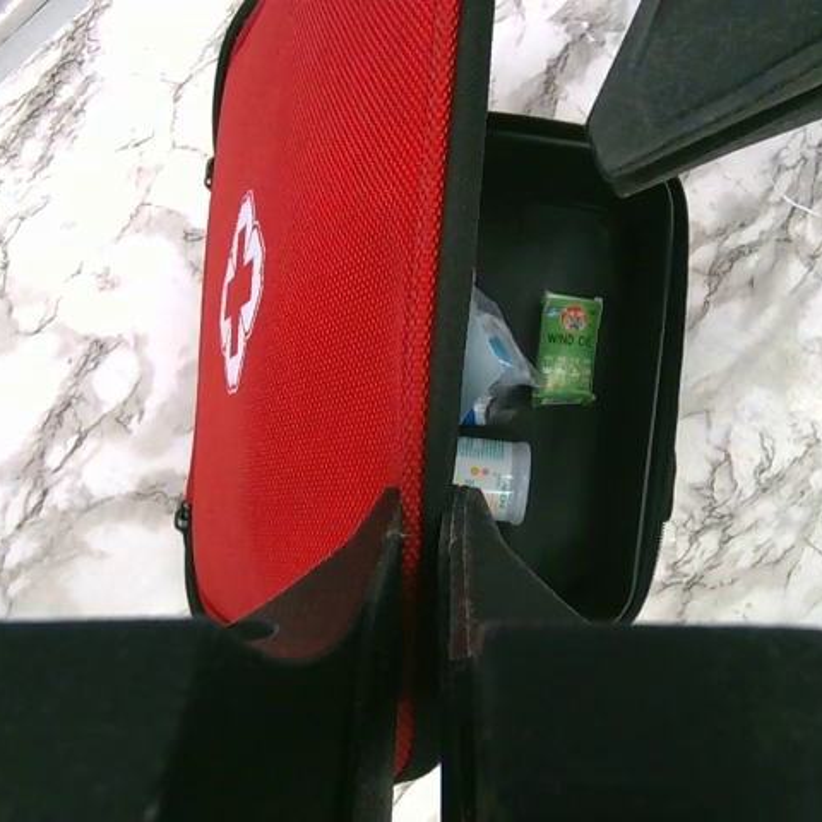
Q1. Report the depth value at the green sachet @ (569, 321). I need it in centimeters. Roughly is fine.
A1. 38 centimeters

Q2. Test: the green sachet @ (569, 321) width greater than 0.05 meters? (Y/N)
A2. N

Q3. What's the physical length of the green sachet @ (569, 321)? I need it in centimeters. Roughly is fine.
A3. 6 centimeters

